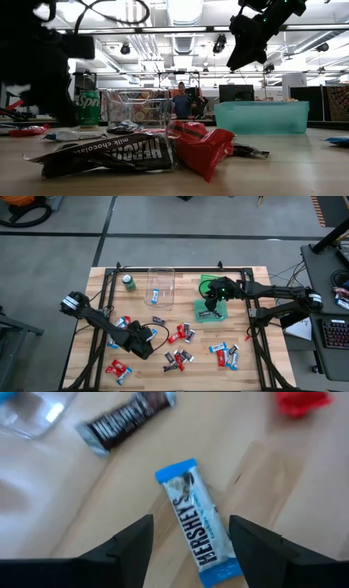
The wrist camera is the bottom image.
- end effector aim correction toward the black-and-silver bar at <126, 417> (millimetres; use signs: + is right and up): -51, 63
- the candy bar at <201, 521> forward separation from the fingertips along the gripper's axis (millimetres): 14
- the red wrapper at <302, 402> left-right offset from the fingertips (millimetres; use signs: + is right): 80
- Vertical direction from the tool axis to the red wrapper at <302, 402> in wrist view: up
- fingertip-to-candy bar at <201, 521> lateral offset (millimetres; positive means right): 8
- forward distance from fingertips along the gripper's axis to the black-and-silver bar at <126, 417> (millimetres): 59
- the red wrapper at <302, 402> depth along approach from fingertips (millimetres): 43
